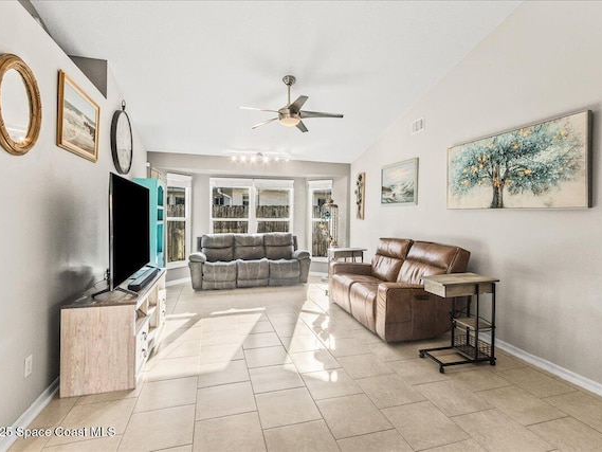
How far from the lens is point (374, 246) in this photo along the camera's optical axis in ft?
19.1

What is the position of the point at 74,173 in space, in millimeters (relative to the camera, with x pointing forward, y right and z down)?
(2699, -1826, -427)

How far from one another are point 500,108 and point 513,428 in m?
2.78

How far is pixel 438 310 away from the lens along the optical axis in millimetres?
3329

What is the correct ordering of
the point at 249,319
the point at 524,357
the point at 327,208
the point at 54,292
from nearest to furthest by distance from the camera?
the point at 54,292, the point at 524,357, the point at 249,319, the point at 327,208

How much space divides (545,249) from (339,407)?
2.18m

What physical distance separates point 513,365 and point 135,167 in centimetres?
528

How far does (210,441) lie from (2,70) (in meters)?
2.27

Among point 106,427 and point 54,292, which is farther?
point 54,292

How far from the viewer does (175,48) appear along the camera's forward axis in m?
3.22

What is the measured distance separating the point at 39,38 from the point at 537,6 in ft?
12.7

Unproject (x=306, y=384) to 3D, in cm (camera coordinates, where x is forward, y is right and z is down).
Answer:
(249, 4, 121)

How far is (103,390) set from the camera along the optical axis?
2378 mm

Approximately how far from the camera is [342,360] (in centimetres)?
290

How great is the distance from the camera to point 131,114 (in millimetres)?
4494

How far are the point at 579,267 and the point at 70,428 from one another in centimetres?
370

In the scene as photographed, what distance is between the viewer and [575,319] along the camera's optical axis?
252cm

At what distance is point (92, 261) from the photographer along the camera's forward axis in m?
3.08

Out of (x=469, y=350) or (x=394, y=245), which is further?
(x=394, y=245)

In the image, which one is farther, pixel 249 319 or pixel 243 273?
pixel 243 273

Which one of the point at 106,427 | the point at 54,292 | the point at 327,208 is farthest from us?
the point at 327,208

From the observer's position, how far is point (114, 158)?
3675 millimetres

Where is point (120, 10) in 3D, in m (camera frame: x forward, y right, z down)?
(2.71, -1.47, -1.76)
